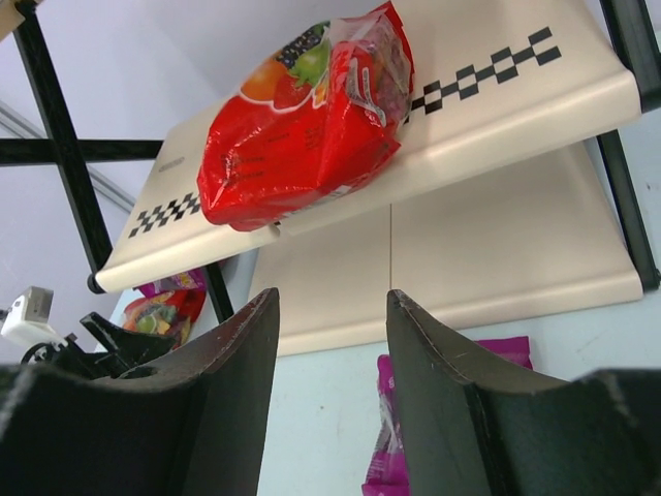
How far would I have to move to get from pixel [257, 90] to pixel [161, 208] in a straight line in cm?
22.5
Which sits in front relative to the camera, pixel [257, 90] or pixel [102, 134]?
pixel [257, 90]
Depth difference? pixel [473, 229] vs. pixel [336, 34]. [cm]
21.4
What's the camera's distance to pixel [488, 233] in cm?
44.9
